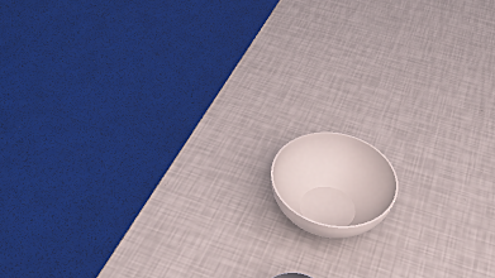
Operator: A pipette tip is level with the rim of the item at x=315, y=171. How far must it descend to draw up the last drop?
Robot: 5.9 cm.
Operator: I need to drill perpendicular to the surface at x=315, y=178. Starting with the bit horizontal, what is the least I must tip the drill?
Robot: 53°.
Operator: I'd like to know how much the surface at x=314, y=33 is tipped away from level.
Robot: 0°.
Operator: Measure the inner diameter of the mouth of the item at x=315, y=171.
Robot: 14.8 cm.
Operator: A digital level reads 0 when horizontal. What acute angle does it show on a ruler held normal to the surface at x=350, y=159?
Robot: 32°.
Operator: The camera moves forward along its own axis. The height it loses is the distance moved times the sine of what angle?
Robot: 45°.
